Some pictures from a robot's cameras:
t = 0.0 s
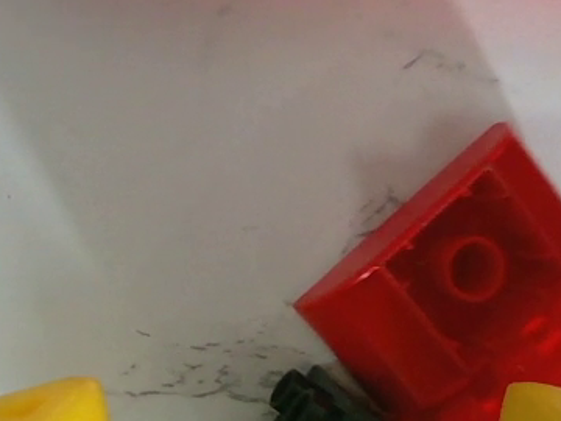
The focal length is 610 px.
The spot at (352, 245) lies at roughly 5.5 inches from the camera.
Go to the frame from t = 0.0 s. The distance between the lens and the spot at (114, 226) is 5.1 inches.
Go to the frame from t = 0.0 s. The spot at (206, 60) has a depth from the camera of 5.3 inches.
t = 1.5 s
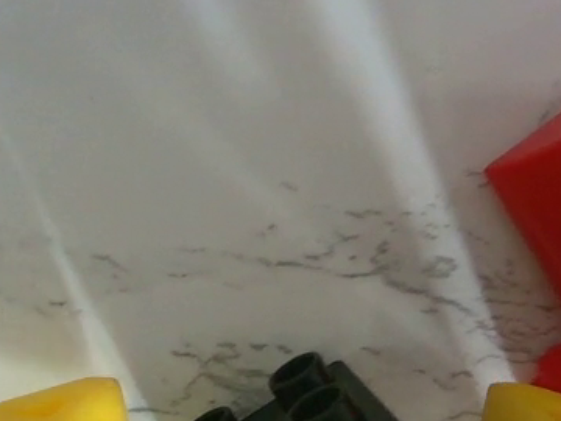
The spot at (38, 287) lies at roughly 3.7 inches from the camera.
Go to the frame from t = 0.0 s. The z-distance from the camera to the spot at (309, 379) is 5.0 inches.
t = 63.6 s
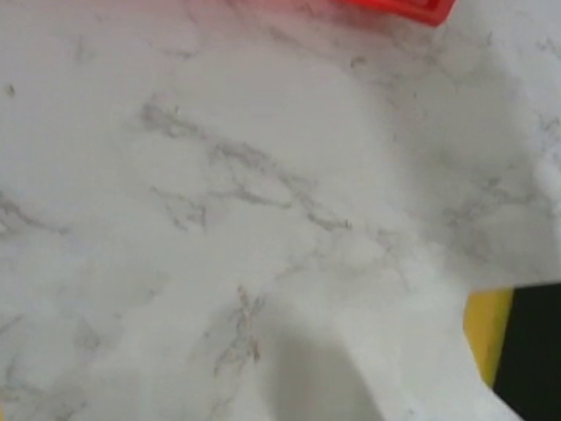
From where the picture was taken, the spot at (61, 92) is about 10.1 inches away.
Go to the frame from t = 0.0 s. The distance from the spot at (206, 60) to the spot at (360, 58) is 1.4 inches.
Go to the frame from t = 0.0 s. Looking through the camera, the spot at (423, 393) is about 4.7 inches away.
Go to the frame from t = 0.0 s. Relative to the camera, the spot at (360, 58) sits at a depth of 5.5 inches.
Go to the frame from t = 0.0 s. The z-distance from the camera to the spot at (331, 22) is 5.5 inches.
